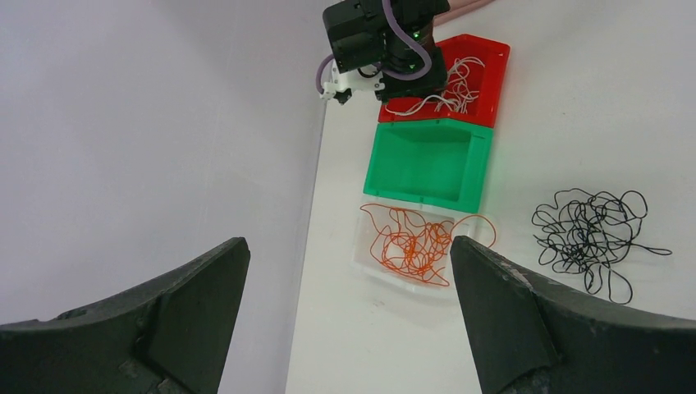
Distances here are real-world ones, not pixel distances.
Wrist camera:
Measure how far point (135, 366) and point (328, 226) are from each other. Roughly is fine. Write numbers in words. twenty-seven inches
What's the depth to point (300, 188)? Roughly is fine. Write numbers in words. thirty-three inches
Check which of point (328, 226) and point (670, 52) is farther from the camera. point (328, 226)
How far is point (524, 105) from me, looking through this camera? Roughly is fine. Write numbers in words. nineteen inches
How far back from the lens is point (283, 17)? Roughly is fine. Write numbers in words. thirty-two inches
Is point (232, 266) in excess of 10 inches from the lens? no
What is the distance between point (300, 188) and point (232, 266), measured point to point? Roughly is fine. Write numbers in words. twenty-eight inches
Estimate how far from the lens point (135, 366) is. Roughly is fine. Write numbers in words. three inches
